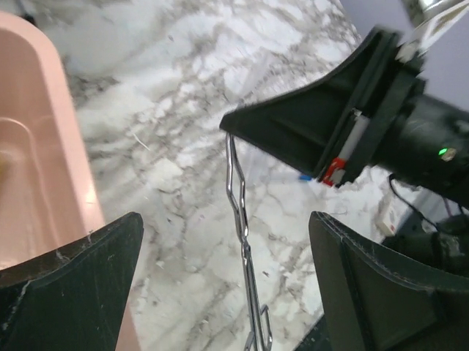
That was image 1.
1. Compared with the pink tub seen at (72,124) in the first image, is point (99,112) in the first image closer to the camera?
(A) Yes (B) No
(B) No
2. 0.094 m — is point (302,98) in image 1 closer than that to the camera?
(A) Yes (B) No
(B) No
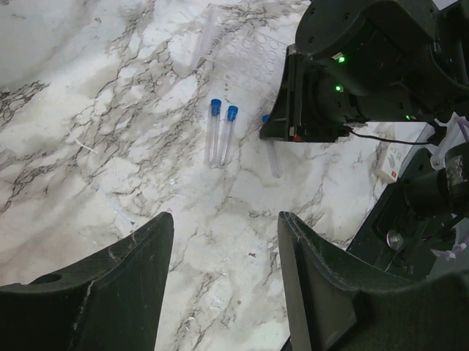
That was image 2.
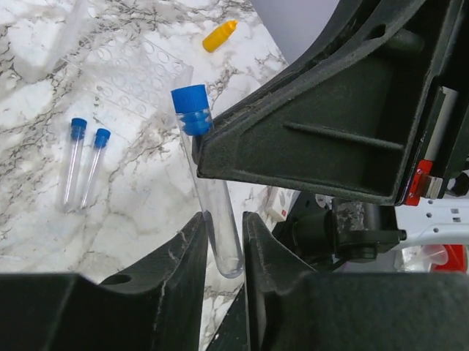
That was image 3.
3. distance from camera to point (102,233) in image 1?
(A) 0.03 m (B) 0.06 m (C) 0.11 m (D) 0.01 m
(C) 0.11 m
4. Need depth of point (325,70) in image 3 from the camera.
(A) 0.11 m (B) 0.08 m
(A) 0.11 m
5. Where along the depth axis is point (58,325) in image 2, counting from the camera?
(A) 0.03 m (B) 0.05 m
(B) 0.05 m
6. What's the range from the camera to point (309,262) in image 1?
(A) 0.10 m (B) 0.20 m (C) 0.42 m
(C) 0.42 m
